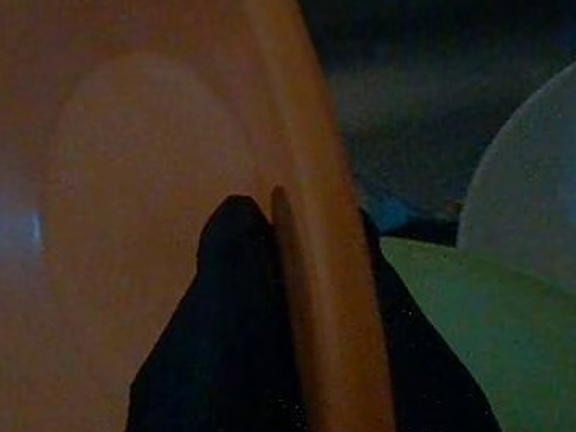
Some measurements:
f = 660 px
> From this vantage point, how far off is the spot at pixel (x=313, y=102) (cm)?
About 6.1 cm
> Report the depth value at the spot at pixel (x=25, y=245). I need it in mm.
About 163 mm
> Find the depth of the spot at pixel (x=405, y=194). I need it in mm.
About 286 mm
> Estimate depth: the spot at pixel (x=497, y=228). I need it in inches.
About 10.0 in
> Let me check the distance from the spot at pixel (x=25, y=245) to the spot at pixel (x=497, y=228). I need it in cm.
About 17.2 cm
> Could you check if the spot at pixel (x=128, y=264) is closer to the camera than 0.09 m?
No
